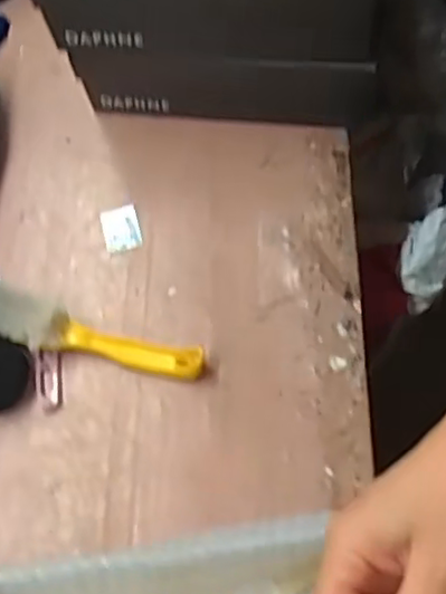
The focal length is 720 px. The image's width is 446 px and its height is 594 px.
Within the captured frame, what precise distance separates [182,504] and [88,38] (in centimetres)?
42.4

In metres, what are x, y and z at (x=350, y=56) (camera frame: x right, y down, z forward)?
(0.114, -0.215, 0.633)

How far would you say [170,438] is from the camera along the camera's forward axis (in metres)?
0.631

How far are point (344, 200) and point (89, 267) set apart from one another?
0.839ft

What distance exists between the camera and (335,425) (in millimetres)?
616

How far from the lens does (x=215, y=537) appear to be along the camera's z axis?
19.87 inches

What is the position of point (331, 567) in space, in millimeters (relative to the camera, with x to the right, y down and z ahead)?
(47, 116, 312)

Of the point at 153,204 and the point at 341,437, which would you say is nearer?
the point at 341,437

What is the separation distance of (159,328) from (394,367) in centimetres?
73.4

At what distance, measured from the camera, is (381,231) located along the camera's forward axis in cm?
84.2

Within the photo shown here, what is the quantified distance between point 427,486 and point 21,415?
43.5 cm

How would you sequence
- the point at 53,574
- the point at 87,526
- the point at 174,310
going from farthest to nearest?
the point at 174,310
the point at 87,526
the point at 53,574

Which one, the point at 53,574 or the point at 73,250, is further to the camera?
the point at 73,250

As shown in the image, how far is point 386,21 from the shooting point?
1032mm

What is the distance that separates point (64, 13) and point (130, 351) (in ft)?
1.007

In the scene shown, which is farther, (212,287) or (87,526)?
(212,287)

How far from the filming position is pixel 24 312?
0.639 m

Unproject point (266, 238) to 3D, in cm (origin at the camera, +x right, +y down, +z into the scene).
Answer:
(4.3, -5.7, 69.4)

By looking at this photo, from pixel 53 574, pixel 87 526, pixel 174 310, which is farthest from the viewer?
pixel 174 310

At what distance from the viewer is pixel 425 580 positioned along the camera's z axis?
293 millimetres

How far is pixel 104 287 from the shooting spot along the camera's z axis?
2.260 feet

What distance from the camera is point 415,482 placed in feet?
1.049

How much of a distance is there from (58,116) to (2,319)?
256 mm
